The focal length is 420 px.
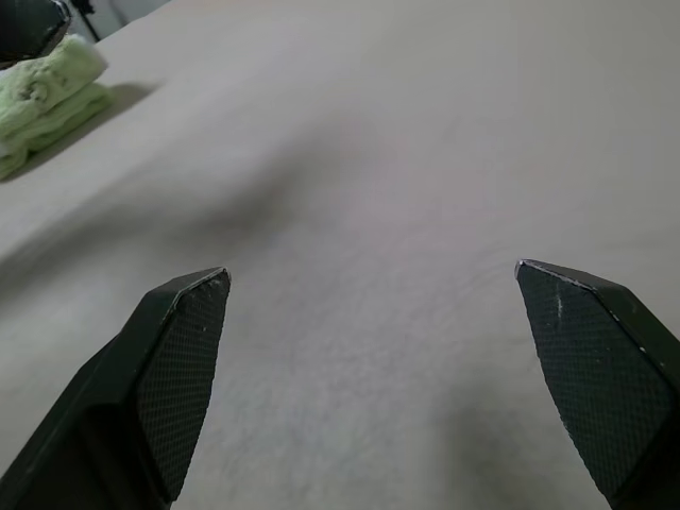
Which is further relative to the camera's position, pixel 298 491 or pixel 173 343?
pixel 298 491

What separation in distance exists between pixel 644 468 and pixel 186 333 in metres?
0.075

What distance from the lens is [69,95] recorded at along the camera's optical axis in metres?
0.400

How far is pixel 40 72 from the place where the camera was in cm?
37.5

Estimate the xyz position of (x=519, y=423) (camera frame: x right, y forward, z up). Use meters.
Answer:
(0.055, 0.124, -0.051)

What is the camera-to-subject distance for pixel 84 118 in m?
0.422

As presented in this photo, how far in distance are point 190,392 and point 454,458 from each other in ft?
0.282

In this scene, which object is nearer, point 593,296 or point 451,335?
point 593,296

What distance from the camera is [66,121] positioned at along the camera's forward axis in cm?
40.8

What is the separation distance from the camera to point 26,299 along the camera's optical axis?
0.236 meters

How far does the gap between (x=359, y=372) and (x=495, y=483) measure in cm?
5.5

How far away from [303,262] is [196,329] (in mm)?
118

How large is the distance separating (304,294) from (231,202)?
0.092m

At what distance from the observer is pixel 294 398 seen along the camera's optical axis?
0.152 metres

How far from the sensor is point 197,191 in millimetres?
264

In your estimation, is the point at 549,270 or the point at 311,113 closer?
the point at 549,270

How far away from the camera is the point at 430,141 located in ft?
0.777

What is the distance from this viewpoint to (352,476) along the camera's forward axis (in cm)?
12.9

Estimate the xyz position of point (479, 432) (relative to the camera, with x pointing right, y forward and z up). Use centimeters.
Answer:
(4.4, 12.6, -5.5)

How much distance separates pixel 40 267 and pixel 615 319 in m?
0.293

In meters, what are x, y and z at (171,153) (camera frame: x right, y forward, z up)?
(-0.123, 0.314, 0.074)

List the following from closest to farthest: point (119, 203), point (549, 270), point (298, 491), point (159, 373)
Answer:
point (159, 373), point (549, 270), point (298, 491), point (119, 203)

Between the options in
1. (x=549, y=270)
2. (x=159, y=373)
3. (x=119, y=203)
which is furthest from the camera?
(x=119, y=203)
